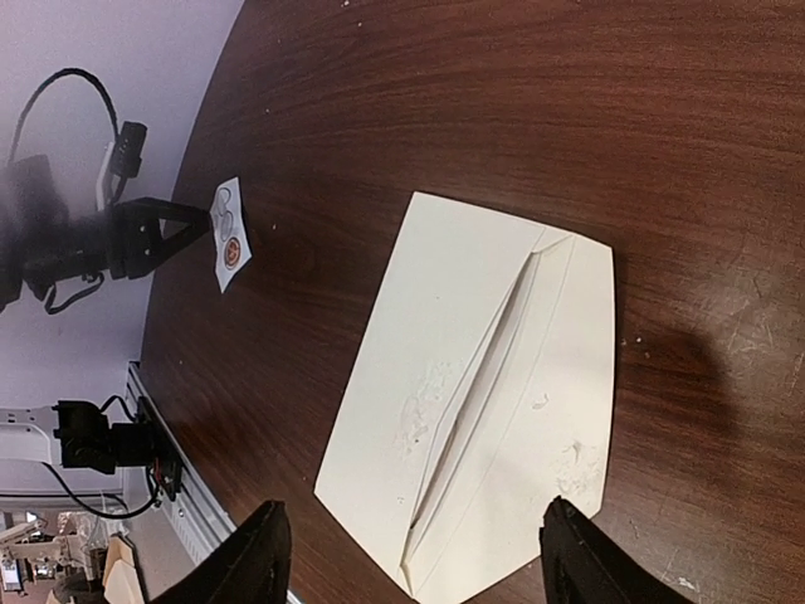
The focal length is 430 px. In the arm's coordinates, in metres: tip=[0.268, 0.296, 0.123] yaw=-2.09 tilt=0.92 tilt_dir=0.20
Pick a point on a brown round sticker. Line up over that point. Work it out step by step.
Brown round sticker: pixel (233, 246)
Spot straight below the gripper: (575, 459)
Gap right in the image ~ -0.312 m
Gap up in the image ~ 0.177 m
Image right, in the arm's axes = (cos(yaw), sin(yaw)) = (cos(-2.09), sin(-2.09)) = (-0.496, -0.868)
Image up, in the arm's axes = (-sin(yaw), cos(yaw)) = (0.868, -0.496)
Move = gap right * image right + gap up * image up = -0.312 * (-0.496, -0.868) + 0.177 * (0.868, -0.496) = (0.308, 0.183) m
Goal = tip + move = (0.268, 0.296) + (0.308, 0.183) = (0.576, 0.479) m
Length of the move = sqrt(0.308**2 + 0.183**2) = 0.358 m
Lined up already (within 0.02 m)? 0.358 >= 0.02, so no
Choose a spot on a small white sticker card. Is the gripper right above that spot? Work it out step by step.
Small white sticker card: pixel (228, 206)
Spot straight below the gripper: (575, 459)
Gap right in the image ~ -0.329 m
Gap up in the image ~ 0.225 m
Image right, in the arm's axes = (cos(yaw), sin(yaw)) = (cos(-2.09), sin(-2.09)) = (-0.496, -0.868)
Image up, in the arm's axes = (-sin(yaw), cos(yaw)) = (0.868, -0.496)
Move = gap right * image right + gap up * image up = -0.329 * (-0.496, -0.868) + 0.225 * (0.868, -0.496) = (0.358, 0.174) m
Goal = tip + move = (0.268, 0.296) + (0.358, 0.174) = (0.626, 0.470) m
Length of the move = sqrt(0.358**2 + 0.174**2) = 0.398 m
Lined up (within 0.02 m)? 0.398 >= 0.02, so no
